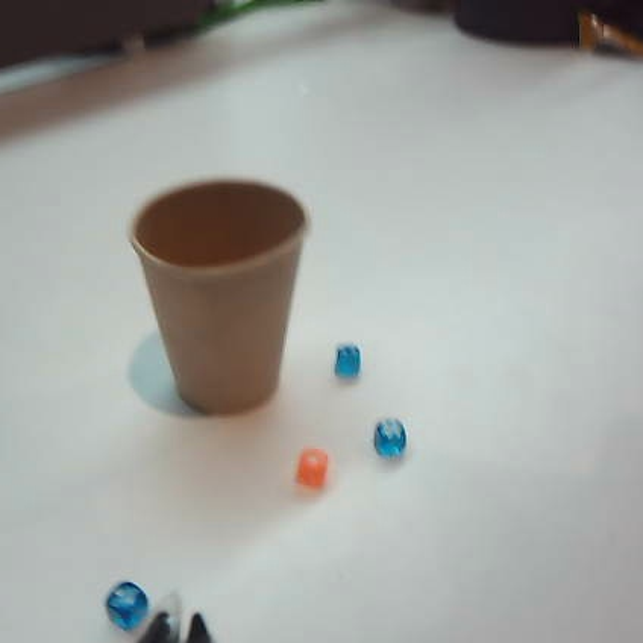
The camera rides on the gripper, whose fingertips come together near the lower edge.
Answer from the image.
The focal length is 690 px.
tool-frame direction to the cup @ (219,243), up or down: Down
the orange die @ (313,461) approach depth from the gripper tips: 6.7 in
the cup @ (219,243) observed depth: 12.9 in
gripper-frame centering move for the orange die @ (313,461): Right 1.5 in and down 3.8 in
